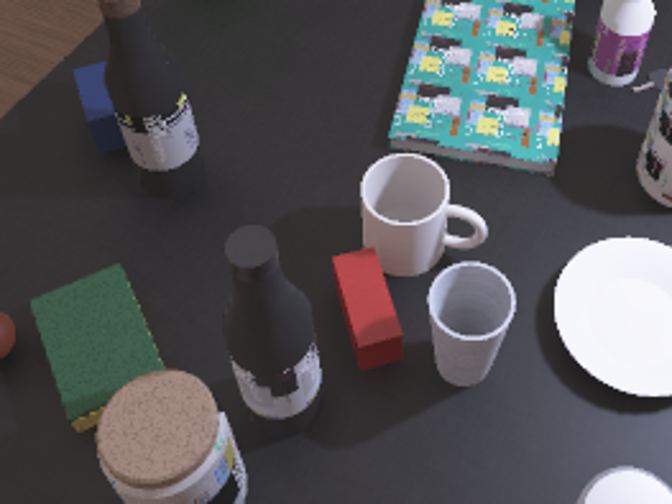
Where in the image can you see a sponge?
(93,341)

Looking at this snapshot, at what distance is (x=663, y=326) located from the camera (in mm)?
749

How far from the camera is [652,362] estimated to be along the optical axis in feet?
2.41

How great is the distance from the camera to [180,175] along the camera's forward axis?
83.0cm

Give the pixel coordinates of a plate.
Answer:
(640,315)

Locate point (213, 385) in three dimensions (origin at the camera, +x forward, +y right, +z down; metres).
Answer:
(0.755, -0.095, 0.103)

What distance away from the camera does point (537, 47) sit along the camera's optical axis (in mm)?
911

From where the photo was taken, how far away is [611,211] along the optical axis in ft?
2.69

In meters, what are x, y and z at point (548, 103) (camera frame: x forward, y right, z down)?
(0.869, 0.214, -0.148)

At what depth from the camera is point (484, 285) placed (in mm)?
694

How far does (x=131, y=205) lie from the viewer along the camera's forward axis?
85.2 centimetres

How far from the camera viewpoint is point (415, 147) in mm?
862
